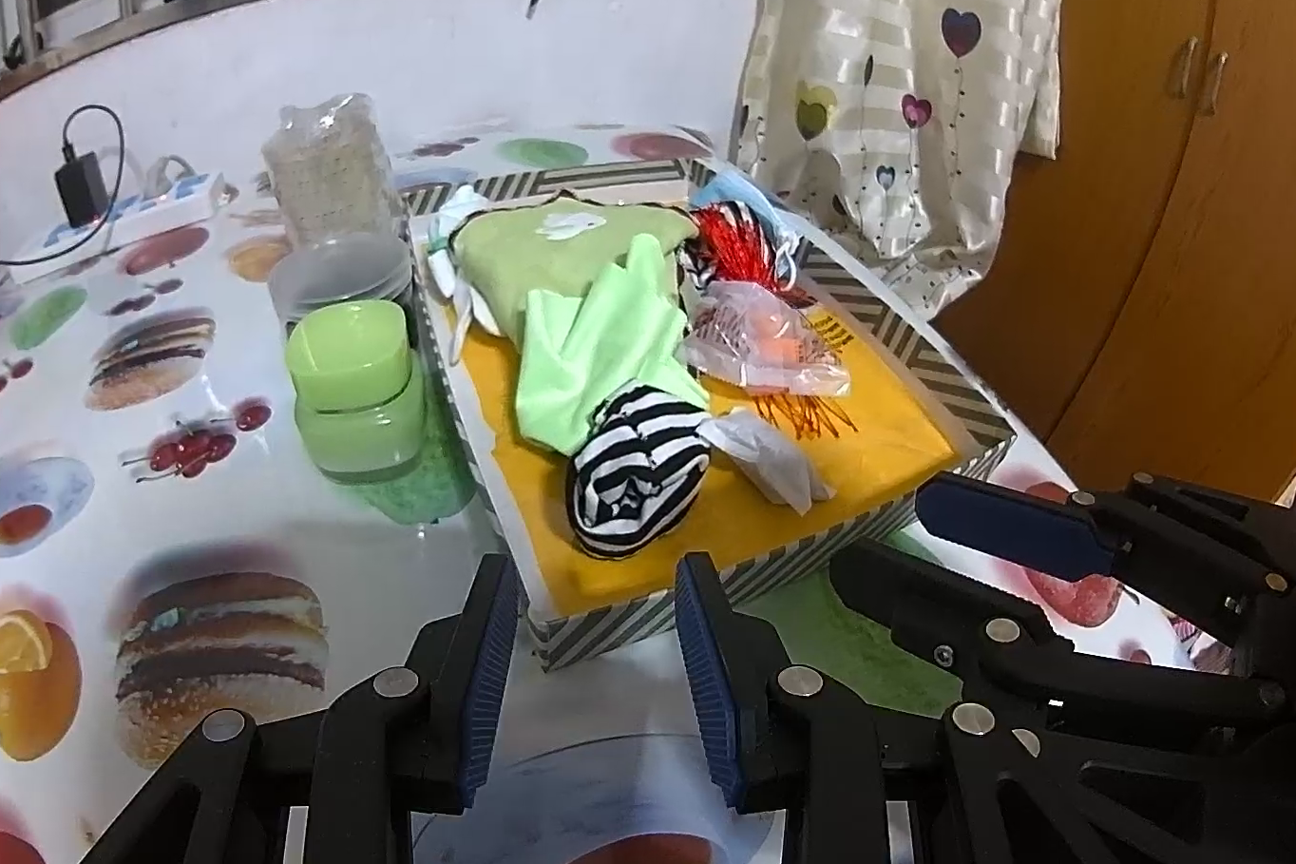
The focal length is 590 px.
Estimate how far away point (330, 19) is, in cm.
45.5
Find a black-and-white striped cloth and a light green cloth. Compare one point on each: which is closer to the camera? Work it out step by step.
Black-and-white striped cloth: pixel (643, 461), depth ≈ 19.0 cm
Light green cloth: pixel (618, 336), depth ≈ 23.2 cm
Comparison: 19.0 < 23.2
Closer: black-and-white striped cloth
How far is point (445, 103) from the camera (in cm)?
56.7
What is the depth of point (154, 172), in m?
0.420
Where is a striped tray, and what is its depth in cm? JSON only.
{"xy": [564, 642], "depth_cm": 16.4}
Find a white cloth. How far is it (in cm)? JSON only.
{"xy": [903, 67], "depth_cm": 58.9}
